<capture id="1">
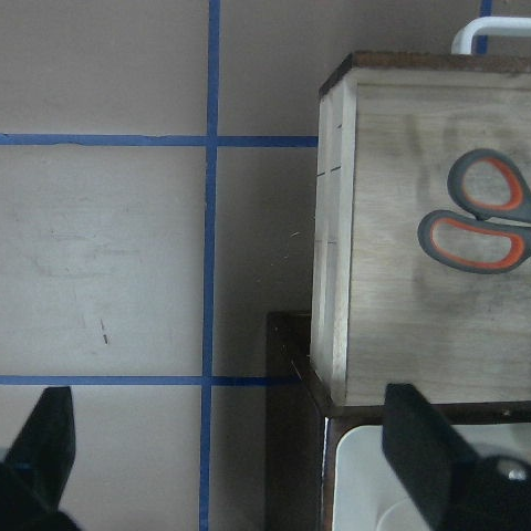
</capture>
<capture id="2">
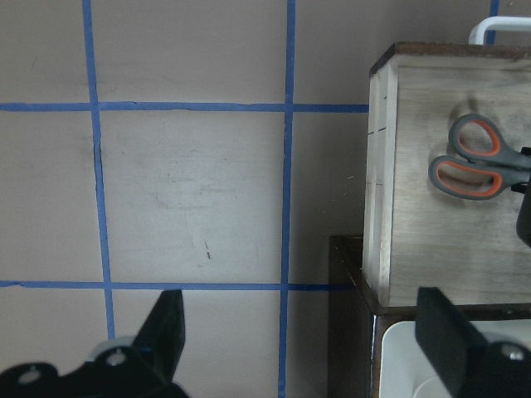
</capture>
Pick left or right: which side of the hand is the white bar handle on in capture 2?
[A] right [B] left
[A] right
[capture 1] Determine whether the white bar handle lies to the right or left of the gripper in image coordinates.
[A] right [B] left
[A] right
